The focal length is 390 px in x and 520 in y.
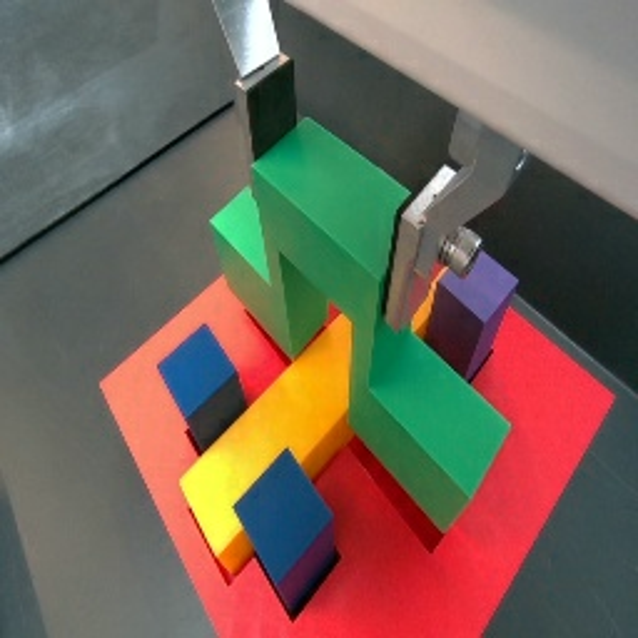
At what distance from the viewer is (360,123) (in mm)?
404

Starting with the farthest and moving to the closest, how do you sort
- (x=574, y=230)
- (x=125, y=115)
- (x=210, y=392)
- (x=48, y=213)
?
(x=125, y=115), (x=48, y=213), (x=574, y=230), (x=210, y=392)

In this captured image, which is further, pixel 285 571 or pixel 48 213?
pixel 48 213

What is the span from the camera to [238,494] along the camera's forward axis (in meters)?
0.19

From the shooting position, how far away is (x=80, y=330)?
0.34 metres

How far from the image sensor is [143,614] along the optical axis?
243 mm

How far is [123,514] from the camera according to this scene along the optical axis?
271 mm

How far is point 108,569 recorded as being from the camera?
0.26 m

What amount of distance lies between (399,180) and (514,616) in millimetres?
290

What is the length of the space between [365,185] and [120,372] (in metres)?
0.20

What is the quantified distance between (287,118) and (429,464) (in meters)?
0.12

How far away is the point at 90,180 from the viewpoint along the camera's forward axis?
16.37 inches

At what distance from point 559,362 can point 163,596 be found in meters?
0.27

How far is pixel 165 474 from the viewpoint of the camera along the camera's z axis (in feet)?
0.74

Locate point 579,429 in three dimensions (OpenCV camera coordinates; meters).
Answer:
(0.153, 0.048, 0.221)

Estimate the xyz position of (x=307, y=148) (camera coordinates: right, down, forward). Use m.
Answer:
(-0.002, -0.051, 0.154)

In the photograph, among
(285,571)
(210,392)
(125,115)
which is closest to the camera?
(285,571)

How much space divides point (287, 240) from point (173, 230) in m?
0.27

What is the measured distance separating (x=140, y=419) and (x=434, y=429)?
179 mm

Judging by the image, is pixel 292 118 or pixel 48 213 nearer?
pixel 292 118

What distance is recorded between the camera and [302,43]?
16.74 inches

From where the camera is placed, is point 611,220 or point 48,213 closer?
point 611,220

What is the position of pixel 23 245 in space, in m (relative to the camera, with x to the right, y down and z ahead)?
(-0.300, -0.057, 0.400)
